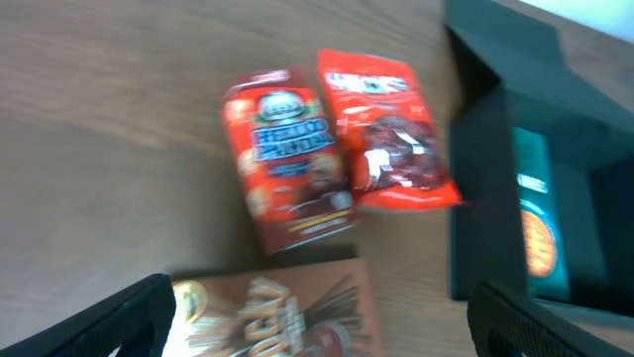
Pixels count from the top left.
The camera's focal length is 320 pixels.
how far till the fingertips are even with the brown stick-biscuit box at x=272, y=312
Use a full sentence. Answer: Ignoring sideways offset, the brown stick-biscuit box at x=272, y=312 is ahead of the fingertips along the gripper's pointing direction by 3.4 in.
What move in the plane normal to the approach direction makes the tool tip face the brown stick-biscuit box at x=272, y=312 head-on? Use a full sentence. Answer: In the plane at right angles to the fingers, the tool must move to align with the brown stick-biscuit box at x=272, y=312 by 1.2 in left and 4.2 in down.
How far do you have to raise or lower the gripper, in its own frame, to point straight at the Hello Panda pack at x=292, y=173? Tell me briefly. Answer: Move 1.2 in down.
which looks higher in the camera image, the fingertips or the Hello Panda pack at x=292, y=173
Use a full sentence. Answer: In the camera image, the Hello Panda pack at x=292, y=173 appears higher than the fingertips.
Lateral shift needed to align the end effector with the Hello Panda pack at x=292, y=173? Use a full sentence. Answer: The sideways correction needed to align the end effector with the Hello Panda pack at x=292, y=173 is 0.8 in left.
